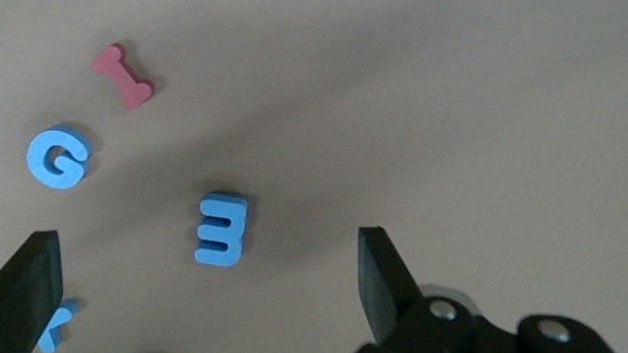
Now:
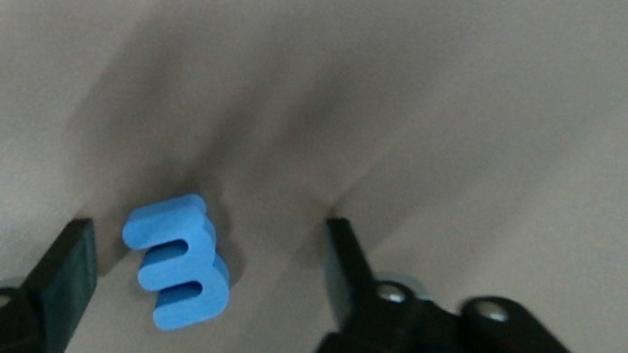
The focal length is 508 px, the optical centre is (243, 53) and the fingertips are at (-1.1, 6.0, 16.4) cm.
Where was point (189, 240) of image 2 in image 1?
[233, 221]
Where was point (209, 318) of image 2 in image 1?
[225, 265]
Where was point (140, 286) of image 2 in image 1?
[195, 233]
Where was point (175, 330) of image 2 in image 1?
[200, 264]
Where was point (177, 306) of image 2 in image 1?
[210, 252]
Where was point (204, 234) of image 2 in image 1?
[242, 221]
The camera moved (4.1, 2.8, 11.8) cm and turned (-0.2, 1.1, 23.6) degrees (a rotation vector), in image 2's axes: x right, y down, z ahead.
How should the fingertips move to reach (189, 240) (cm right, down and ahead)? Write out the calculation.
In image 1: (233, 221)
Lens distortion: small
Corrected for the turn = (233, 221) rotated by (0.2, -1.1, -23.6) degrees = (291, 211)
Shift in x = 291 - 189 = 102 px
Pixels from centre = 291 - 243 = 48 px
Depth = (focal length * move right - pixels from centre * move ahead) / shift = (508 * 4.1 - 48 * 11.8) / 102 = (2082.8 - 566.4) / 102 = 1516.4 / 102 = 14.9 cm
Right of the camera = (x - centre x) * depth / focal length = (189 - 243) * 14.9 / 508 = -1.6 cm
Down from the camera = (y - centre y) * depth / focal length = (240 - 53) * 14.9 / 508 = 5.5 cm
Offset = (right, down, depth) - fingertips = (-1.6, 5.5, 14.9) - (-1.1, 6.0, 16.4) = (-0.5, -0.5, -1.5) cm
Would the fingertips close on that exact spot? yes
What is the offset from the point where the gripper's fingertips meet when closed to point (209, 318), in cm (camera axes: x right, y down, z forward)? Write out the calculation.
In image 1: (225, 265)
Lens distortion: small
Corrected for the turn = (225, 265) rotated by (0.2, -1.1, -23.6) degrees = (301, 254)
Shift in x = 301 - 209 = 92 px
Pixels from centre = 301 - 243 = 58 px
Depth = (focal length * move right - pixels from centre * move ahead) / shift = (508 * 4.1 - 58 * 11.8) / 92 = (2082.8 - 684.4) / 92 = 1398.4 / 92 = 15.2 cm
Right of the camera = (x - centre x) * depth / focal length = (209 - 243) * 15.2 / 508 = -1.0 cm
Down from the camera = (y - centre y) * depth / focal length = (318 - 53) * 15.2 / 508 = 7.9 cm
Offset = (right, down, depth) - fingertips = (-1.0, 7.9, 15.2) - (-1.1, 6.0, 16.4) = (0.1, 1.9, -1.2) cm
Would the fingertips close on that exact spot? no
